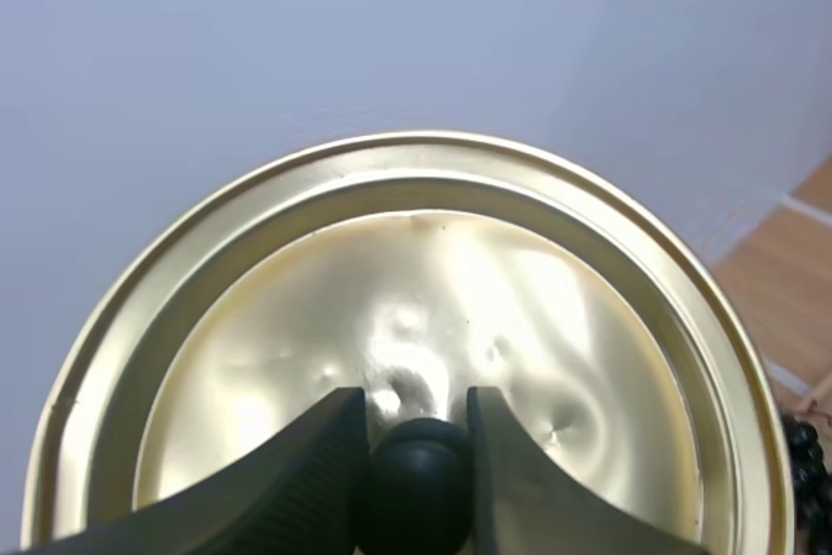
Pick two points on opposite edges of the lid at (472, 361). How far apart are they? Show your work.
Physical size ≈ 16.5 cm
Edges: (88, 323), (768, 391)
Size in the image = sqrt((768 - 88)^2 + (391 - 323)^2) = 683 px
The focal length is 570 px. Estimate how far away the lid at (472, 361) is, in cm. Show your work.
Distance from the camera = focal length * physical size / size in the image = 570 * 16.5 / 683 = 13.8 cm
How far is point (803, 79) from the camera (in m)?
0.498
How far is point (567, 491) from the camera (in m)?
0.075
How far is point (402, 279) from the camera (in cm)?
15.0
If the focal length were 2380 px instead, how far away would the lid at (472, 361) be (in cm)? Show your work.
Distance from the camera = focal length * physical size / size in the image = 2380 * 16.5 / 683 = 57.5 cm
